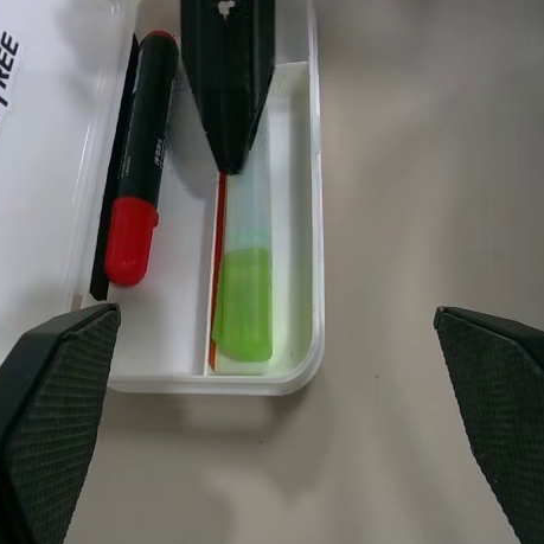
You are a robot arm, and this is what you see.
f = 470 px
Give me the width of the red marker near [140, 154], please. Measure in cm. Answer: ~1.4 centimetres
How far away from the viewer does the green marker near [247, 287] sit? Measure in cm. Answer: ~15.0 centimetres
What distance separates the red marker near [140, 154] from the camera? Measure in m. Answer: ~0.165 metres
